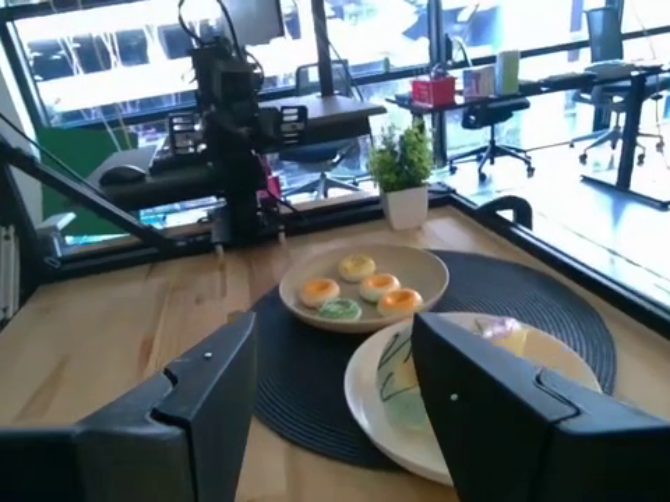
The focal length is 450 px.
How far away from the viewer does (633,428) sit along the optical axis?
1.91 inches

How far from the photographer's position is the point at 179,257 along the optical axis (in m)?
0.757

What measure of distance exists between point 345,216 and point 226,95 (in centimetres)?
31.6

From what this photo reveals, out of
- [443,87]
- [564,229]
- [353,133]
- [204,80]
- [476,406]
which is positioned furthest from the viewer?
[564,229]

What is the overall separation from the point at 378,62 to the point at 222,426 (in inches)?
145.15

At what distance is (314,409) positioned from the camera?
1.300 feet

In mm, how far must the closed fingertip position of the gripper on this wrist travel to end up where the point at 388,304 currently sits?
392

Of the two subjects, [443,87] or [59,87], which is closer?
[443,87]

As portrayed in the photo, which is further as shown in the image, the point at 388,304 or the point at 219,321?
the point at 219,321

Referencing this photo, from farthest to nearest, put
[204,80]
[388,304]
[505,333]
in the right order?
[204,80] > [388,304] > [505,333]

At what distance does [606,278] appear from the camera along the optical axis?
0.519 meters

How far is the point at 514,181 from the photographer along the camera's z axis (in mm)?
3618

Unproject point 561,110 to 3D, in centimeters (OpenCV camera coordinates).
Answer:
(179.9, -111.9, 373.7)

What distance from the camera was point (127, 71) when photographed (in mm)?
3031

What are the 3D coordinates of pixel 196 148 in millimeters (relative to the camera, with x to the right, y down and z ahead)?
(-181, -133, 575)

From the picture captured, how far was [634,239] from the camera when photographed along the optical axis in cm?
258.0

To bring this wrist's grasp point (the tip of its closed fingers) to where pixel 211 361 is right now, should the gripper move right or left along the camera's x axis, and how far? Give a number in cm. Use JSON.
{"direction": "left", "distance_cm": 2.3}

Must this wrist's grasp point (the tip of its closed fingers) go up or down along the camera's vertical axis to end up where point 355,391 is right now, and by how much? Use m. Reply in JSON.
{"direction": "down", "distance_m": 0.100}

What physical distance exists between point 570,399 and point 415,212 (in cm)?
70.5

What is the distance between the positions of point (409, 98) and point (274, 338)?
2.355 metres

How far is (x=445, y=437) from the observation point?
0.090 metres

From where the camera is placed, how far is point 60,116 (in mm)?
3032

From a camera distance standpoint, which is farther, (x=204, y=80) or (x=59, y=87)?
(x=59, y=87)

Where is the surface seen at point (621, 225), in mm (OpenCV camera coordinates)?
(1669, -151, 2762)

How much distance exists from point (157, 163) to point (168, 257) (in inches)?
15.85

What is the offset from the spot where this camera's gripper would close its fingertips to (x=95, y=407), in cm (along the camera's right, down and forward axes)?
(-23.8, 13.6, 31.6)

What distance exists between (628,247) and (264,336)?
258.2 cm
